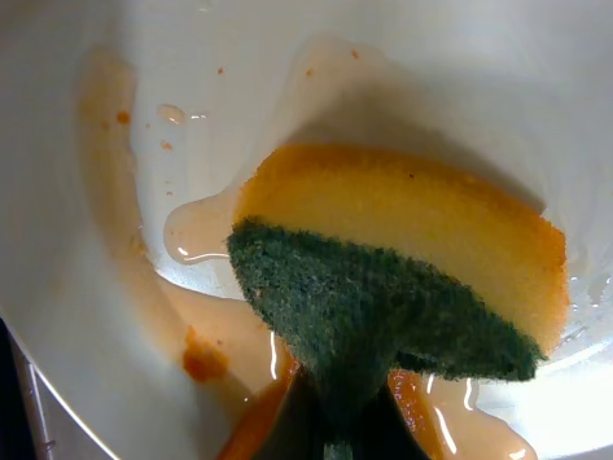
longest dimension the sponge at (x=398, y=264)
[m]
0.059 m
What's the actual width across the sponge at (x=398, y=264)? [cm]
4.2 cm
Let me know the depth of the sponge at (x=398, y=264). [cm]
6.4 cm
